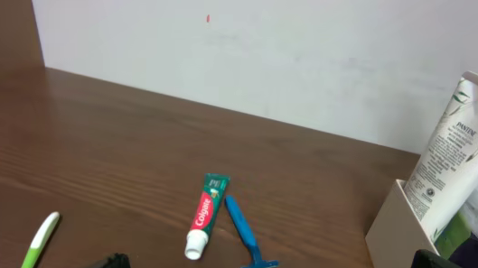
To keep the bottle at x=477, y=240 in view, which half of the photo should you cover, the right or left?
left
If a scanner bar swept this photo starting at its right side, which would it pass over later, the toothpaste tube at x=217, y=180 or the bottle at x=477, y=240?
the toothpaste tube
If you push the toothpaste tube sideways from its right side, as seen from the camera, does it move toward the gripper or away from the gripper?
away from the gripper
